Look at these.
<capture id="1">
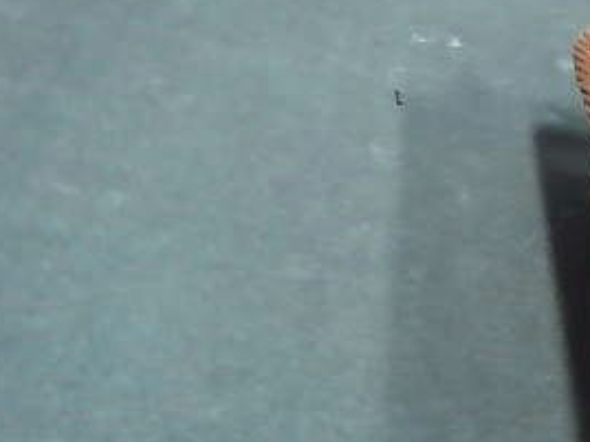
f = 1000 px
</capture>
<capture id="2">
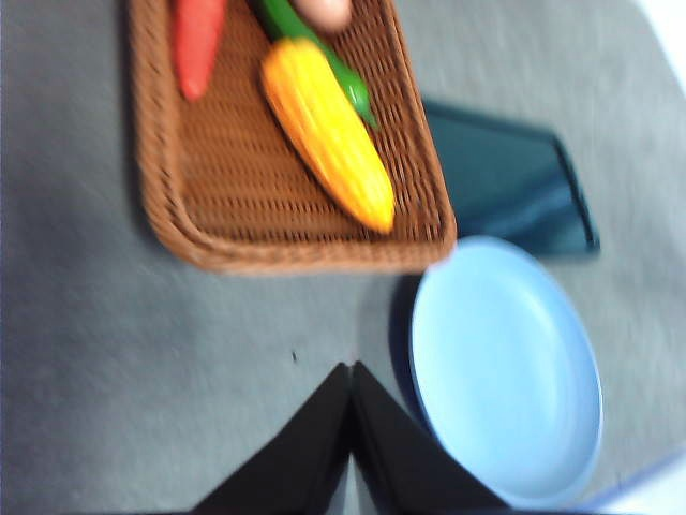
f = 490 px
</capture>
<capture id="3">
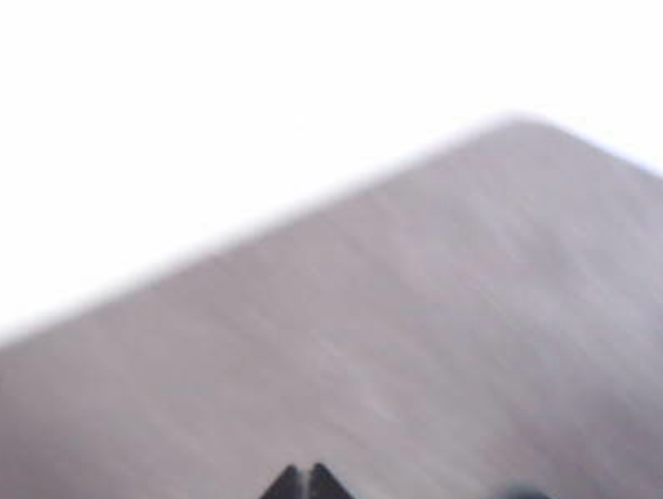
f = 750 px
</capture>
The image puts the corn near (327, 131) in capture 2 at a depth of 0.317 metres.
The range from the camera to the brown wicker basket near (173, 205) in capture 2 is 0.228 metres.
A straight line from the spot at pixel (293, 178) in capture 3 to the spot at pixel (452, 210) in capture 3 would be 0.197 metres long.
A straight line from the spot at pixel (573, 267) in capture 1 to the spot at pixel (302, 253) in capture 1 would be 0.107 metres long.
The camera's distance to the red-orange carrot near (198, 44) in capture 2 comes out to 0.308 metres.
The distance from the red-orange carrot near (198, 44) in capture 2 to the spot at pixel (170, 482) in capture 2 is 0.255 metres.
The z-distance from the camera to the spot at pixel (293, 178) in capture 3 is 0.874 metres.
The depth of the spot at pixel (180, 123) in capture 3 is 0.729 metres.
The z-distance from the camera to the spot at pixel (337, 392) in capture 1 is 0.306 metres.
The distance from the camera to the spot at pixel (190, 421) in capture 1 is 0.290 metres.
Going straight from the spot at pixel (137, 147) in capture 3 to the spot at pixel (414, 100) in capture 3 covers 0.380 metres.
